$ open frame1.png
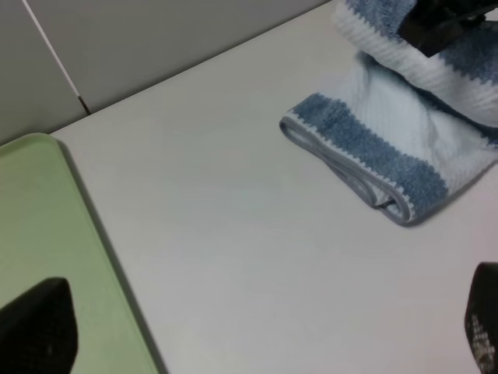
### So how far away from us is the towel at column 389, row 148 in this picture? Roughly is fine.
474mm from the camera.

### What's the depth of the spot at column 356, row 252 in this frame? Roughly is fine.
Looks like 464mm.

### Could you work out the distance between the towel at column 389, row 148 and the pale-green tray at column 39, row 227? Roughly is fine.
Looks like 373mm.

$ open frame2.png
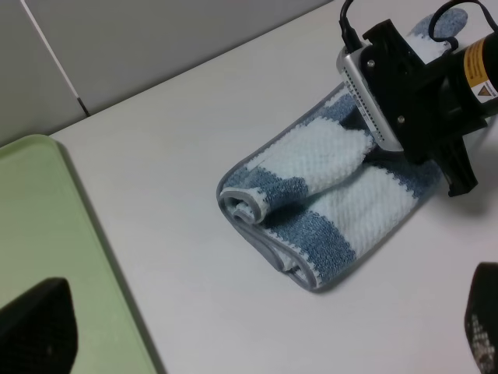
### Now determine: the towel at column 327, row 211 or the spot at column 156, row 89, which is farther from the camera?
The spot at column 156, row 89 is further away.

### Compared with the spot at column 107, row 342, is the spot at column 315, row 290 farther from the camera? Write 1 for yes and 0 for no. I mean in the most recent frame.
1

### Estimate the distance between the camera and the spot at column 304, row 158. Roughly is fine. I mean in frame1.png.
Approximately 528mm.

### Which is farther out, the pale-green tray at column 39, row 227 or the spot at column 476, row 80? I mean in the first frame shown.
The pale-green tray at column 39, row 227 is the more distant one.

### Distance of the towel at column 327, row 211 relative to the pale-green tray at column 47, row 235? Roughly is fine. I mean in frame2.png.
~292mm

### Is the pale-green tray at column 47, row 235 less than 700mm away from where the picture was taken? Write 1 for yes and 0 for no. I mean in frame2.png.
1

